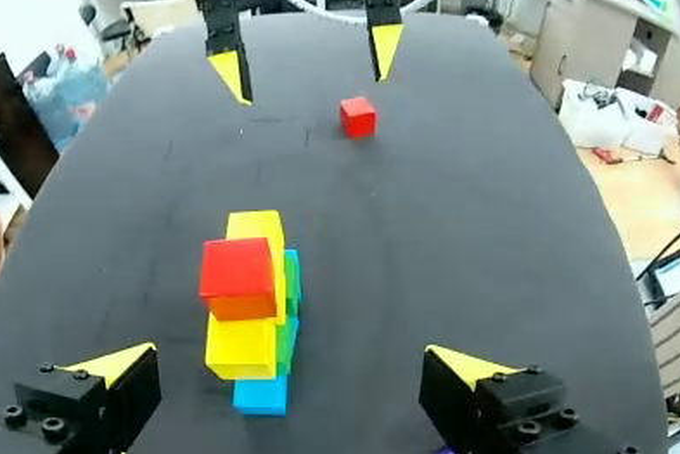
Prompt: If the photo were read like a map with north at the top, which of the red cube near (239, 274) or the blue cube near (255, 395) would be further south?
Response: The blue cube.

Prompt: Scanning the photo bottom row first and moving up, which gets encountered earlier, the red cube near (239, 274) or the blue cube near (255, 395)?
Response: The blue cube.

